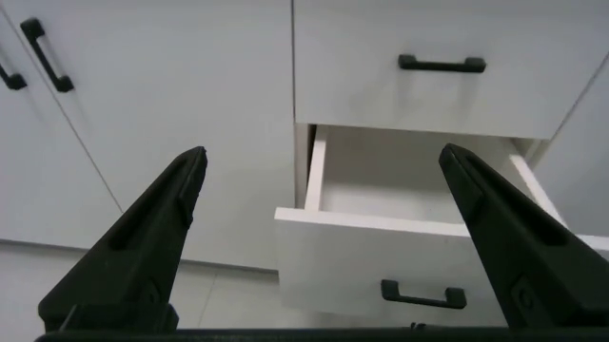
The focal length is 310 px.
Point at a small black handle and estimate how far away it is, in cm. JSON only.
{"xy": [474, 65], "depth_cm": 36.5}
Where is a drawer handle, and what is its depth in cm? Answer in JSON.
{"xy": [455, 302], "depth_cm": 38.2}
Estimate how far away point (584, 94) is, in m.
0.388
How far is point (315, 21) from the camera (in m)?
0.367
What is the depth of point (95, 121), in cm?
50.6
